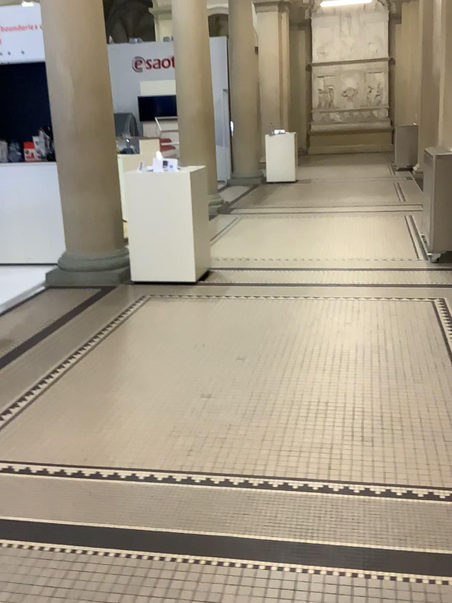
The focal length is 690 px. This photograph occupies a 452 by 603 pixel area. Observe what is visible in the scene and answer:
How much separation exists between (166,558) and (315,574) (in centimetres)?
50

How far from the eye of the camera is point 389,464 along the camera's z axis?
2.92 metres

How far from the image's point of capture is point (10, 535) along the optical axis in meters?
2.57

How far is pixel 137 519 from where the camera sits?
8.65 ft

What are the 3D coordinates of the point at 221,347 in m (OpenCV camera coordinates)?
(-0.03, 0.29, 4.41)

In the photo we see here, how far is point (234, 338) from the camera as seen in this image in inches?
180

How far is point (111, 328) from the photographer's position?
4899 millimetres

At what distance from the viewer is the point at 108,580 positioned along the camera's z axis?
230cm

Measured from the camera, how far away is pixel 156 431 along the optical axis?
10.9 feet

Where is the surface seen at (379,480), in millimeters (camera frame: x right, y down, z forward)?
(616, 715, 2807)

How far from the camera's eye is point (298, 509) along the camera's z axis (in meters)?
2.65

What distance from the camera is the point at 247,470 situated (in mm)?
2942

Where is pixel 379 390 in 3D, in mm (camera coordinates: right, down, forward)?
(811, 466, 3672)
